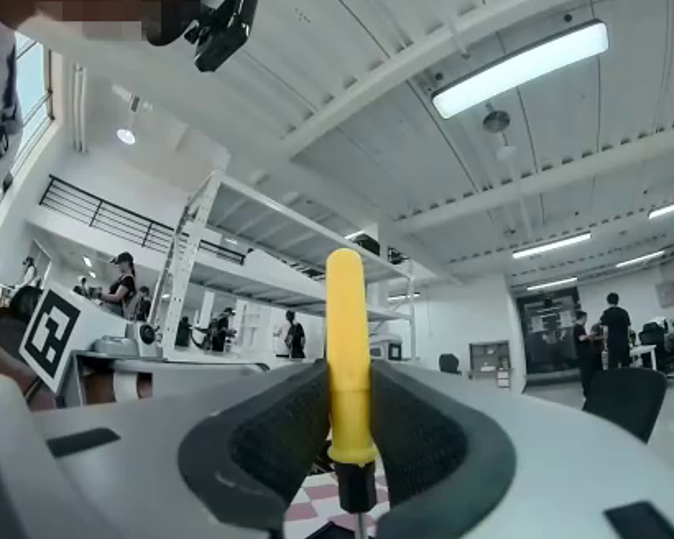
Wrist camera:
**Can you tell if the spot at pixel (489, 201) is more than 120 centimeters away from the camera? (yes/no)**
Yes.

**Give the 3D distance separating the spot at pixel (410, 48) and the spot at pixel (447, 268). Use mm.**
Looks like 4235 millimeters.

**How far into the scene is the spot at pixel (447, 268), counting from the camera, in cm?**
It's about 479.0 centimeters away.

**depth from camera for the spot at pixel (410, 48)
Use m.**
Maybe 1.242 meters.

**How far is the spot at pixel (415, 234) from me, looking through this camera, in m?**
The depth is 3.852 meters.

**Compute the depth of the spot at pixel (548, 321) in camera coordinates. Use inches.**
Maybe 192.9 inches.

